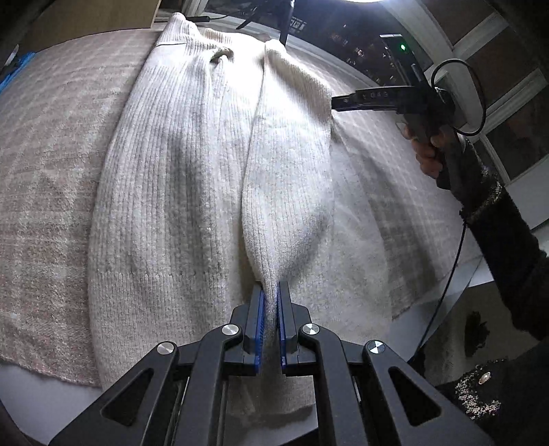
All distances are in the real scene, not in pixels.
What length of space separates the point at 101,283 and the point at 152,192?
65 millimetres

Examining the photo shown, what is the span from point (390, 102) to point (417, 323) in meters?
0.313

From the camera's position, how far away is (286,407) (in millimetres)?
111

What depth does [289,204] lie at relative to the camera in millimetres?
166

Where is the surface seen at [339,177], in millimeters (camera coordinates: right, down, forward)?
(82, -67, 241)

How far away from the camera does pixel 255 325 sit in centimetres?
8.5

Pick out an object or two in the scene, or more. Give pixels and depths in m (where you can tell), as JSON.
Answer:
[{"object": "cream ribbed knit garment", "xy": [178, 178], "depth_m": 0.127}, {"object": "black cable", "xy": [452, 273]}, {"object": "pink plaid cloth", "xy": [51, 165]}]

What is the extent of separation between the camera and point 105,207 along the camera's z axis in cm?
10.0

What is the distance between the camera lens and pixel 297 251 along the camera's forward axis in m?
0.153

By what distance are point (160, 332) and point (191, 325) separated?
1.9 centimetres

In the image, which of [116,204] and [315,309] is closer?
[116,204]

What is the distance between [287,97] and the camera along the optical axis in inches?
9.41

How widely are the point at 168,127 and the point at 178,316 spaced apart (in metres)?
0.136

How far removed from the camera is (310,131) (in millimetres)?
223

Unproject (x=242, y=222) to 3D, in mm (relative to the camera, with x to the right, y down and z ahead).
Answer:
(-20, -7, 142)

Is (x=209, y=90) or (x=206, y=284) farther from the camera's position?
(x=209, y=90)

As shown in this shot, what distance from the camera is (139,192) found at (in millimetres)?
113

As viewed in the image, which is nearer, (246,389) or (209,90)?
(246,389)
